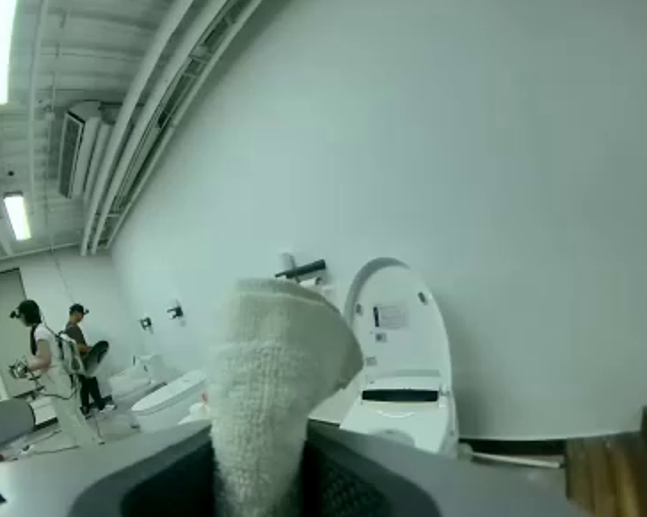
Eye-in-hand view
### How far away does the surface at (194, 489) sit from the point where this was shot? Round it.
roughly 0.06 meters

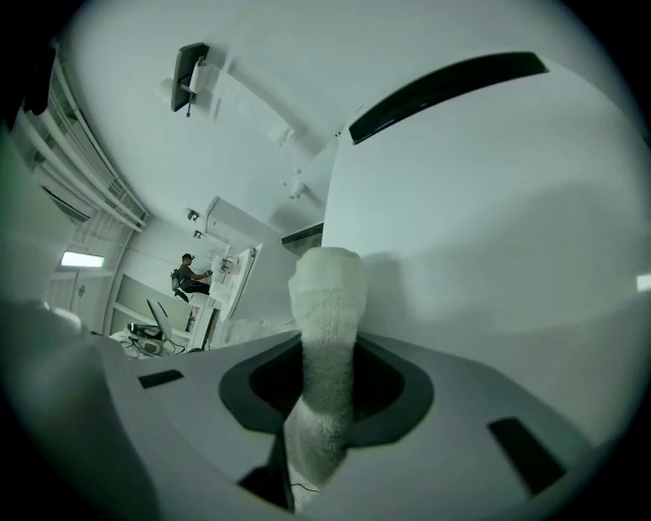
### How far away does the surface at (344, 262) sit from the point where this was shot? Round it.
roughly 0.10 meters

